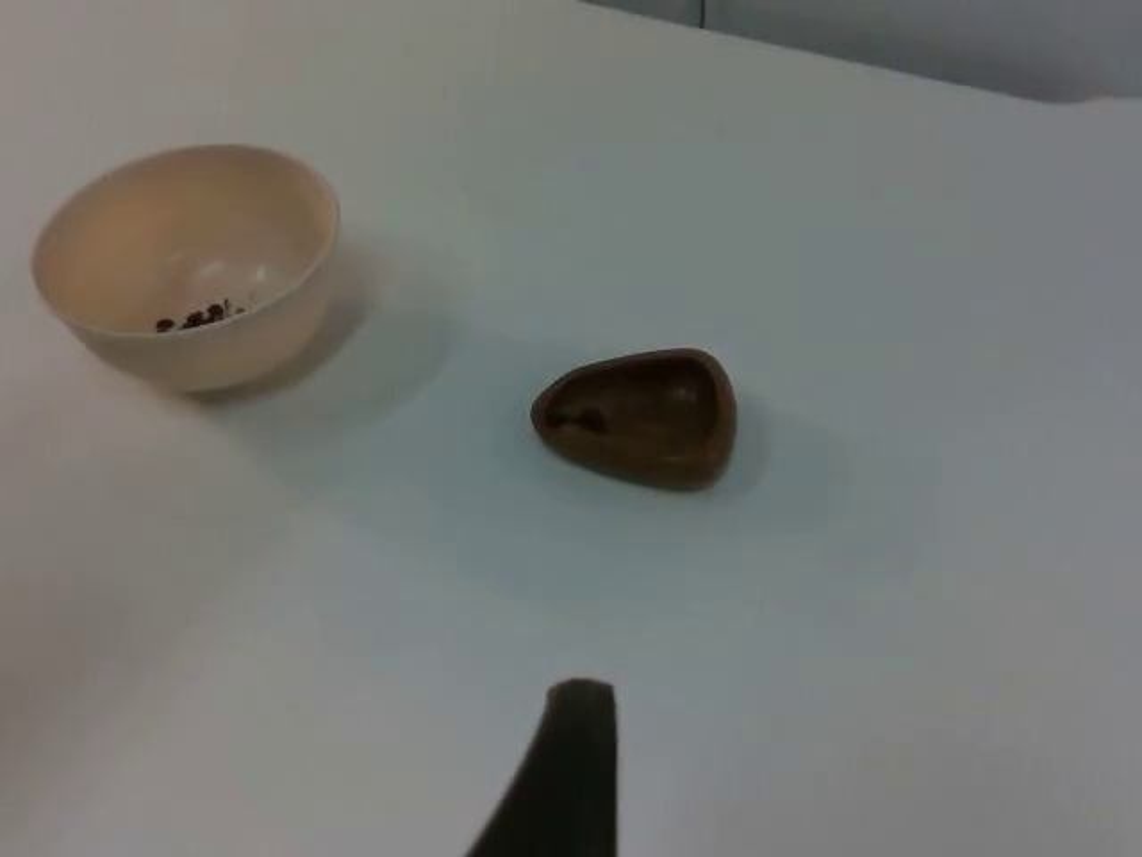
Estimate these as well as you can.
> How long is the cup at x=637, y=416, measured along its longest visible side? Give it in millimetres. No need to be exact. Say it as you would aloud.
ninety-five millimetres
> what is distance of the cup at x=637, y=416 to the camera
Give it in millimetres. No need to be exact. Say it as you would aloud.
five hundred seventeen millimetres
